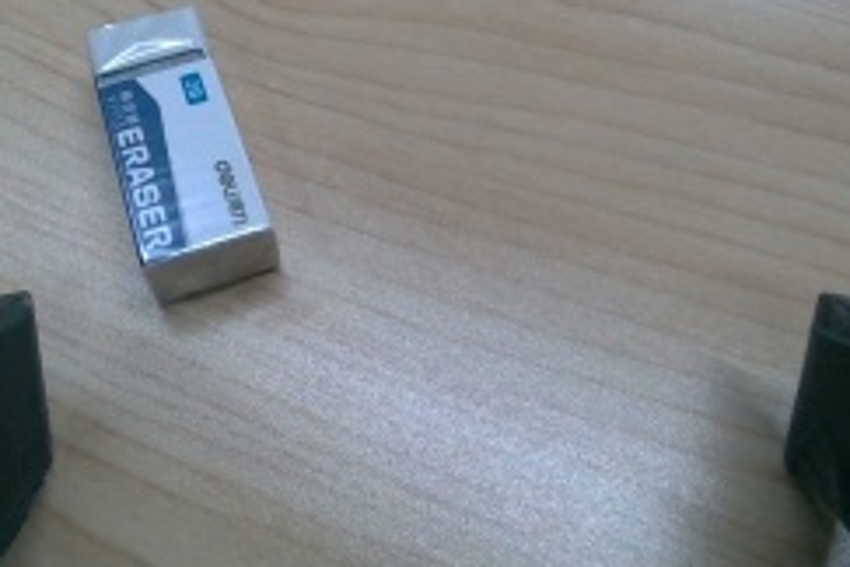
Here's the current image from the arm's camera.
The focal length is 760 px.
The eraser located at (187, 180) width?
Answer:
The physical width of the eraser located at (187, 180) comes out to 1.7 cm.
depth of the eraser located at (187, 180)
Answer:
The distance between the lens and the eraser located at (187, 180) is 10.2 cm.
